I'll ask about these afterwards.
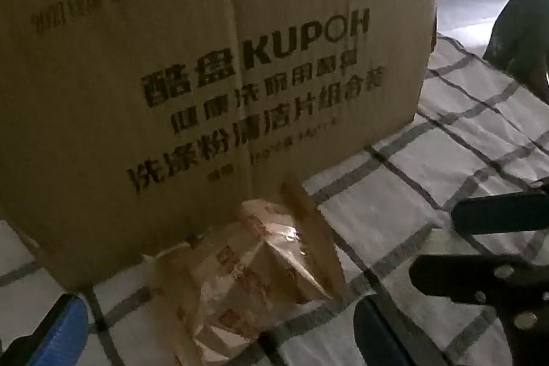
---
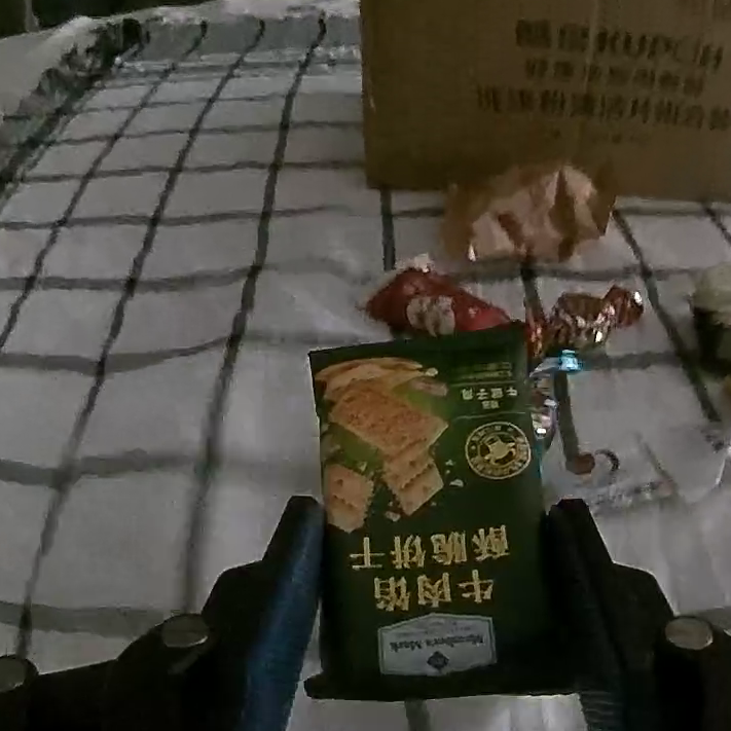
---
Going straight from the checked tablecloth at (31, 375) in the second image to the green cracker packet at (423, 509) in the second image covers 190 mm.
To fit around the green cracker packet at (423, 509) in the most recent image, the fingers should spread 40 mm.
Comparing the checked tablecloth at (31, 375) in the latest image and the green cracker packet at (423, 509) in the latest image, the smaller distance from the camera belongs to the green cracker packet.
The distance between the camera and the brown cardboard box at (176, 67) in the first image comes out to 118 mm.
